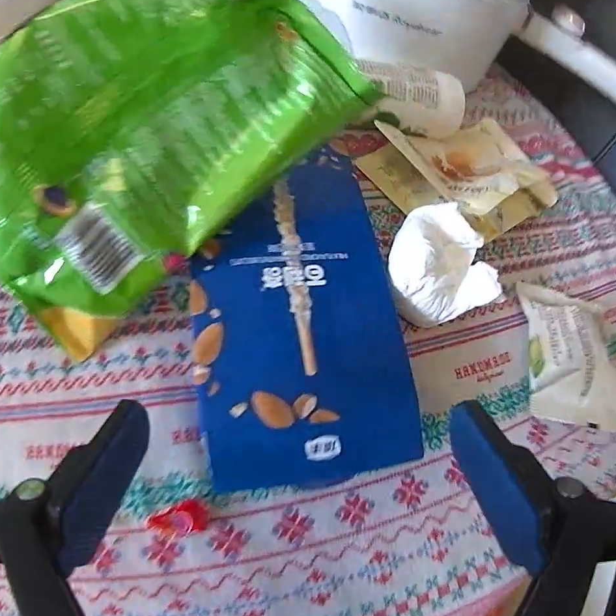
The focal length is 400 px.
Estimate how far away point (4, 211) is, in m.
0.12
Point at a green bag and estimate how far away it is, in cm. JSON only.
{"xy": [140, 116], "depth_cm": 13.2}
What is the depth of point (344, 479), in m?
0.16
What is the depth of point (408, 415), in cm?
15.3
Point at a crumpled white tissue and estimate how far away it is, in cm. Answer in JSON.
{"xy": [436, 266], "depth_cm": 17.5}
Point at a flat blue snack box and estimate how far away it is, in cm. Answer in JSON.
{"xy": [303, 337], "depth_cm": 15.9}
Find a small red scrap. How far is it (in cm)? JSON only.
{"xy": [179, 519], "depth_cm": 13.9}
